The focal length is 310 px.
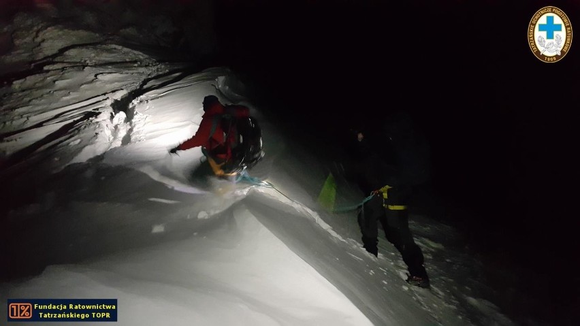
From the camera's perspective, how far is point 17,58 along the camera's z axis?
6371 millimetres

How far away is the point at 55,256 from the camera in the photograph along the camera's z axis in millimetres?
2105

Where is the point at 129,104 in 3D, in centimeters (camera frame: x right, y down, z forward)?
(-268, -97, 518)

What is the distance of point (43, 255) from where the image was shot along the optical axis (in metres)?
2.10

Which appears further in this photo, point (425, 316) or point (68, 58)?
point (68, 58)

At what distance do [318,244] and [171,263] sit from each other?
1.57 metres

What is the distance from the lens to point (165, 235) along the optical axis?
8.09ft

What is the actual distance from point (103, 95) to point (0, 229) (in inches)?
144

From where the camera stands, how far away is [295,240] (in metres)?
2.96

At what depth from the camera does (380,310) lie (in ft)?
8.76

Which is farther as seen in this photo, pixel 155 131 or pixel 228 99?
pixel 228 99

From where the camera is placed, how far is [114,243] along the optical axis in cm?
231

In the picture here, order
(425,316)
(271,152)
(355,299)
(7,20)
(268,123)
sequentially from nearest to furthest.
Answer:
(355,299), (425,316), (271,152), (268,123), (7,20)

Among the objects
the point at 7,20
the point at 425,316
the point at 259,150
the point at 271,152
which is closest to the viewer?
the point at 425,316

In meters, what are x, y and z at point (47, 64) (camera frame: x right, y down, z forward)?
(-4.93, -2.01, 6.35)

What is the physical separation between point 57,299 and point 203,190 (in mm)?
1510

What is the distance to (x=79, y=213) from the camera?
8.29ft

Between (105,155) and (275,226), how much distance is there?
6.90 feet

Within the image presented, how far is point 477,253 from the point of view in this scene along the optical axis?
5.04 meters

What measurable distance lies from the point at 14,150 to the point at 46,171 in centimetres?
102

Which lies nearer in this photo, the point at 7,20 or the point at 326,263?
the point at 326,263

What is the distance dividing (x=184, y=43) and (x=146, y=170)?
7890mm

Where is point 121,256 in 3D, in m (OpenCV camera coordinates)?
(-1.18, 0.66, 2.19)
